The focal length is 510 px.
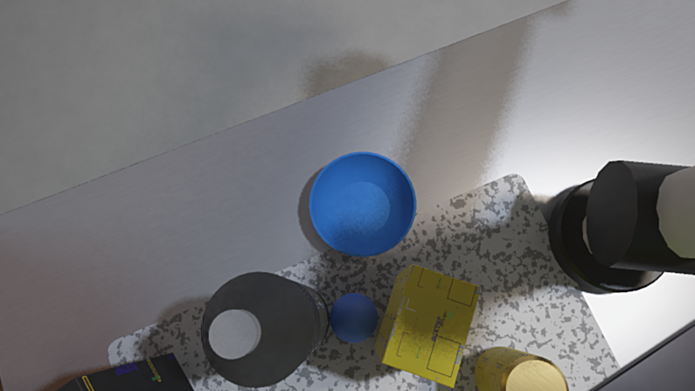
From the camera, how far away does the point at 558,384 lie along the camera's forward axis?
48.8cm

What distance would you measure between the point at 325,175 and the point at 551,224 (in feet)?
0.944

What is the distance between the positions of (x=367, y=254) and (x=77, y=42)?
1.306 meters

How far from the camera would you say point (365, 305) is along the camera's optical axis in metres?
0.578

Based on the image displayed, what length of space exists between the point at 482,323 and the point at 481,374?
68 millimetres

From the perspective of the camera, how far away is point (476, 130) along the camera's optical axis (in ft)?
2.206

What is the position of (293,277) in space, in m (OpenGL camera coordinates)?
(-0.068, -0.103, -0.635)

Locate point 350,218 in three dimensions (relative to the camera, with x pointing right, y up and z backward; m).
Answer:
(0.003, -0.029, -0.646)

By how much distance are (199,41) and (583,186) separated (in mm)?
1204

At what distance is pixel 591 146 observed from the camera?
26.16 inches

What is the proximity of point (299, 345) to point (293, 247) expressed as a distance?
27.0 centimetres

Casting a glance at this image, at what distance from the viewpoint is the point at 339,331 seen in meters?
0.576

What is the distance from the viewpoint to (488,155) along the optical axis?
66.5cm

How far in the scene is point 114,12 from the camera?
1.503 m

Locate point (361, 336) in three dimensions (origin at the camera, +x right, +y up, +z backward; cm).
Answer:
(1.6, -15.9, -57.4)

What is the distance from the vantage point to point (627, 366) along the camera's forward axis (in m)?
0.601

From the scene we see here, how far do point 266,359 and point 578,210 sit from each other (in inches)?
17.02

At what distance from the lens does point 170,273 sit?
0.641m
